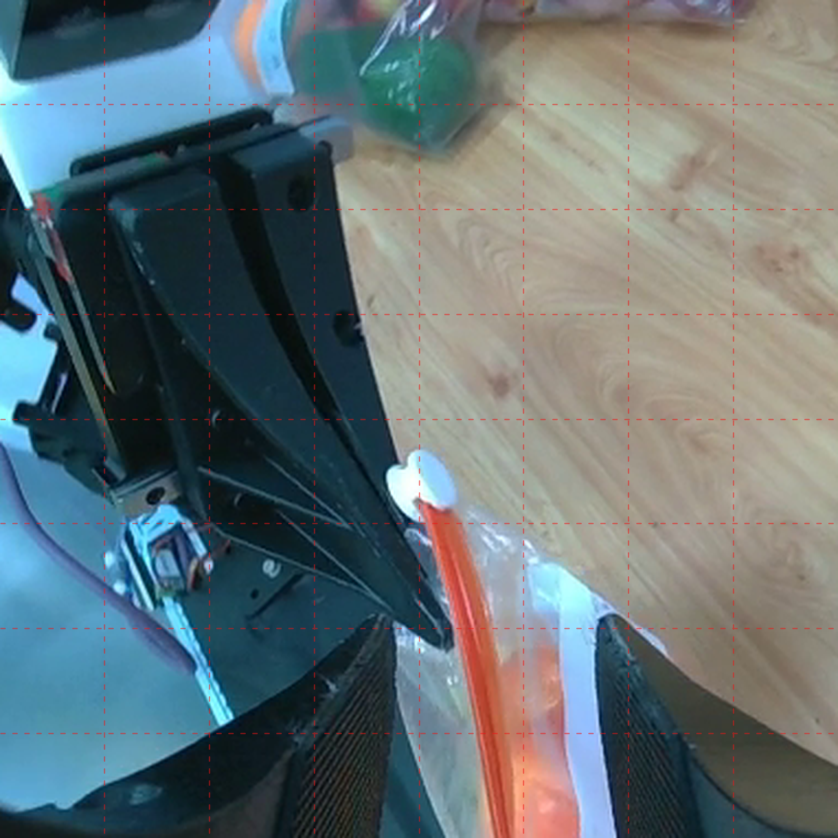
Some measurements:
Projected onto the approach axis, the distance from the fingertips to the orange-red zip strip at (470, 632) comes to 24 millimetres.
